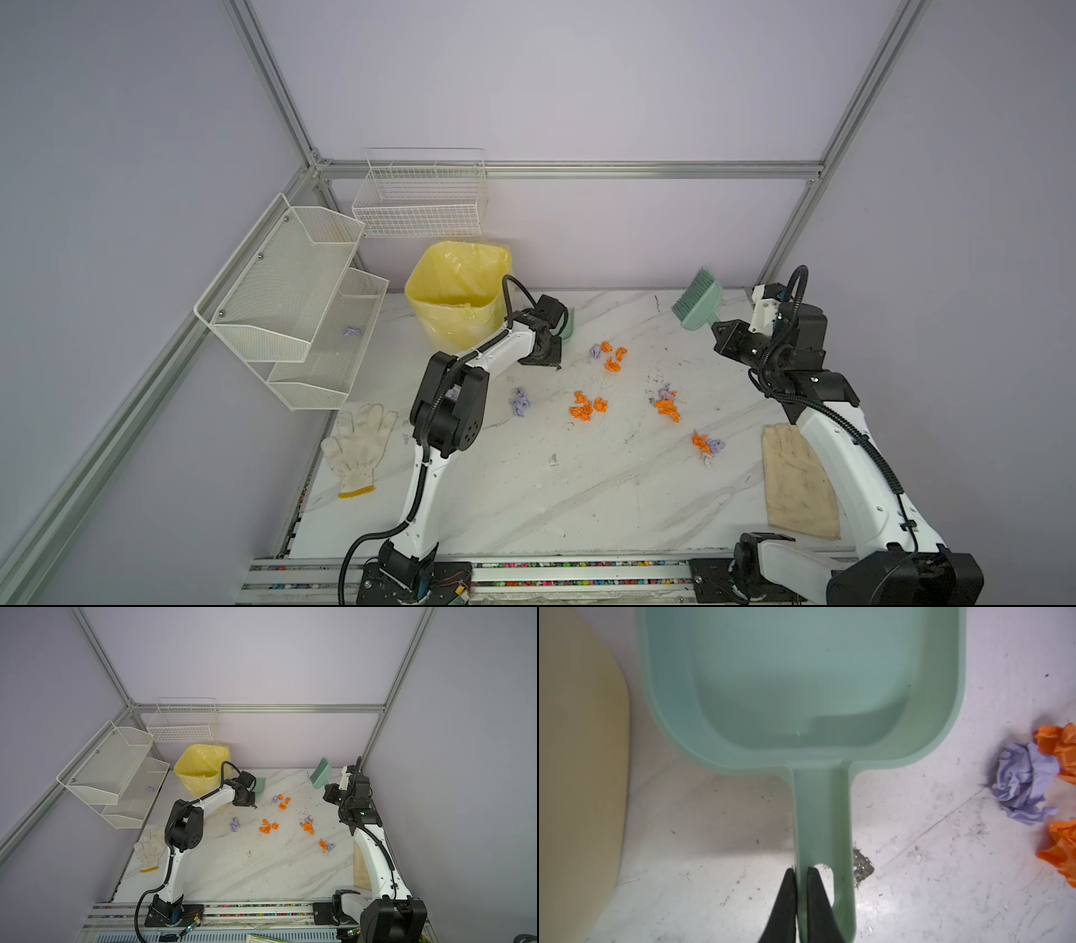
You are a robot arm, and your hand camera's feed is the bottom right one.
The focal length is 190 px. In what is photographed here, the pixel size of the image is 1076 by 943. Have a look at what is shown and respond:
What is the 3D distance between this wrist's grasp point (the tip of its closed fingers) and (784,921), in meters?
0.035

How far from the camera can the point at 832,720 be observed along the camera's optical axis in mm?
113

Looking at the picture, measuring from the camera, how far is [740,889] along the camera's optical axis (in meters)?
0.117

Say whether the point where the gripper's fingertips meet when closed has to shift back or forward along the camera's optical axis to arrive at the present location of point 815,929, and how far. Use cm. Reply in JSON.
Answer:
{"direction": "back", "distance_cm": 3.2}

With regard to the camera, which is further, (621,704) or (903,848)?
(903,848)

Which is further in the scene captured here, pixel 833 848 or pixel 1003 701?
pixel 1003 701

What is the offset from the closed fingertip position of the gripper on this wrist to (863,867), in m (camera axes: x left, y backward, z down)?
(-0.039, -0.027, 0.006)

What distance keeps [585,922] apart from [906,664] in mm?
215

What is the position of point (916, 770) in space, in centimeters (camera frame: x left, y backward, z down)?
(-7.2, -12.0, -0.1)

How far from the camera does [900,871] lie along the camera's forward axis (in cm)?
12.3

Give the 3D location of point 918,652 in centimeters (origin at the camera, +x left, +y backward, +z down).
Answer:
(-6.6, -10.7, -6.4)

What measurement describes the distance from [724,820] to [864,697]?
10.9 cm

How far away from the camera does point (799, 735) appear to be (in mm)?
112

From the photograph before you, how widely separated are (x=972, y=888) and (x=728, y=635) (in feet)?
0.702

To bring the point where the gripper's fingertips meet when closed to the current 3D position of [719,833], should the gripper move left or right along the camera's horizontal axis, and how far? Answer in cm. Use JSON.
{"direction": "left", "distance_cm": 5.0}

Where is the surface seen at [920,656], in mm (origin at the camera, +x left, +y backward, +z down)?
(-67, -106, -61)

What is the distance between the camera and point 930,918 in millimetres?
125

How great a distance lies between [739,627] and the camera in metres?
0.107

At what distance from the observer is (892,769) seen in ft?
0.392

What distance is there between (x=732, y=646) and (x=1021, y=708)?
0.605 ft

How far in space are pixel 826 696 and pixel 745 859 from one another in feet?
0.344

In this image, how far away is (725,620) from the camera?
107 millimetres

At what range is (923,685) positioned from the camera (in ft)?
0.346

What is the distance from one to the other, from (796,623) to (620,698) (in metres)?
0.102

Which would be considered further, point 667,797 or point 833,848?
point 667,797
